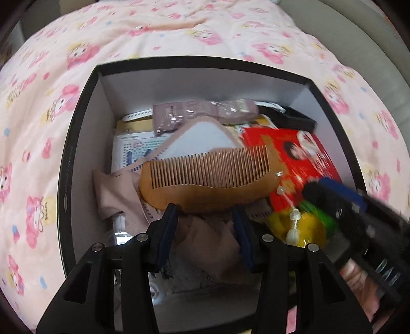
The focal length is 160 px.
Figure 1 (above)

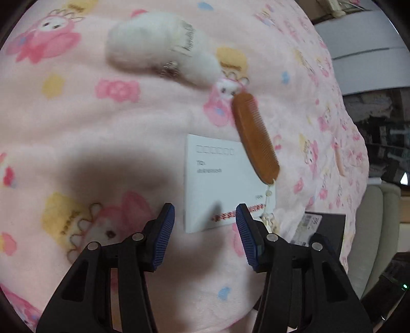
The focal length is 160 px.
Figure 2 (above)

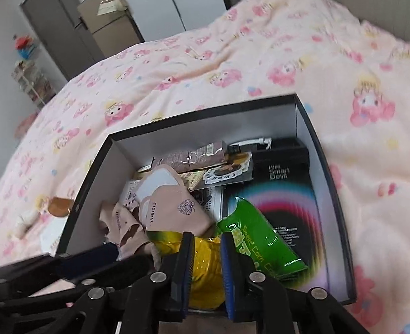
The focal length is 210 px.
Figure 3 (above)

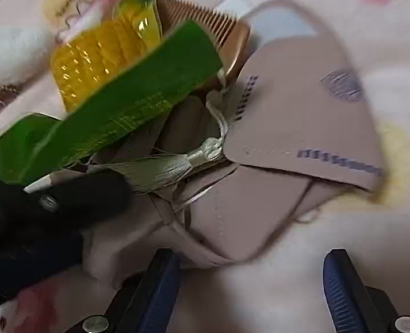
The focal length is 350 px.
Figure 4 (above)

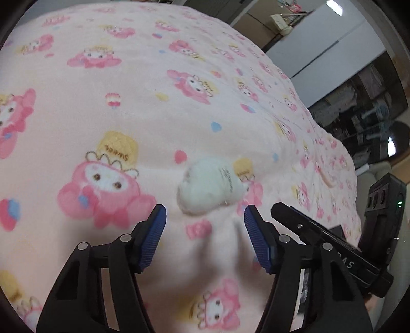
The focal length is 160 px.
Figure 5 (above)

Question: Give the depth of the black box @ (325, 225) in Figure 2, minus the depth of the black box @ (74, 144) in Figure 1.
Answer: 14.0cm

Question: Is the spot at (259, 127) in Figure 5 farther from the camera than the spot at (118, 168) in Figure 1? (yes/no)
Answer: yes

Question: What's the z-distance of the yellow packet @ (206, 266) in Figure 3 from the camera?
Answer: about 13.9cm

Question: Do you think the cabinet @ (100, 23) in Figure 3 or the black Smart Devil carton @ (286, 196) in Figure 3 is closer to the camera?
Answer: the black Smart Devil carton

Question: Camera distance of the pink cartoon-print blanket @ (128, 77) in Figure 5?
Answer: about 16.8cm

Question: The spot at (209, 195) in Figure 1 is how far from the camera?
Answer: about 11.8cm

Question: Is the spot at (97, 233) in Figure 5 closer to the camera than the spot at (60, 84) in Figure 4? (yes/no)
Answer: yes

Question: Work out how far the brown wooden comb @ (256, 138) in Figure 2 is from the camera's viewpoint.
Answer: about 17.9cm

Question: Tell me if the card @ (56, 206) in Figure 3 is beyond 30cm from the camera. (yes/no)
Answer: yes

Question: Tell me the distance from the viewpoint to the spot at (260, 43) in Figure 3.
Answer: about 51.9cm

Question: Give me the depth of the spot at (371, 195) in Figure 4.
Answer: about 12.1cm

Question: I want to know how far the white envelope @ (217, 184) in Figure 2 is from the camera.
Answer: about 14.8cm

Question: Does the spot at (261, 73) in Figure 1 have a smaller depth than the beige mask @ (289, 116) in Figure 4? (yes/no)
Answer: no

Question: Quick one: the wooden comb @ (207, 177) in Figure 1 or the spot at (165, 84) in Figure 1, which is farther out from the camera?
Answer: the spot at (165, 84) in Figure 1

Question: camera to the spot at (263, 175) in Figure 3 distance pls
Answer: about 24.7cm

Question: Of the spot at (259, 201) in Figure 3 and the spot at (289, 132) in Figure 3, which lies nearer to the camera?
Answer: the spot at (259, 201) in Figure 3

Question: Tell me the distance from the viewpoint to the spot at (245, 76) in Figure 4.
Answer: about 15.7cm

